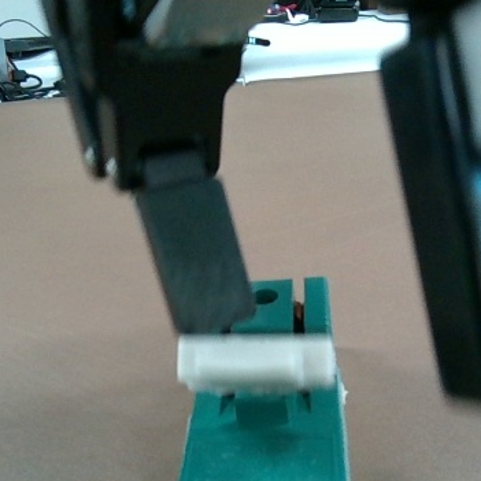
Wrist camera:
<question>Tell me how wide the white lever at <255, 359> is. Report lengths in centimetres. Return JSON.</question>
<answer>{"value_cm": 1.4}</answer>
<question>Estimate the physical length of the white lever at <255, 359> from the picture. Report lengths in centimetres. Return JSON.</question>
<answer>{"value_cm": 3.8}</answer>
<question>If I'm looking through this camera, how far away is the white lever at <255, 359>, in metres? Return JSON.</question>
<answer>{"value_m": 0.123}</answer>
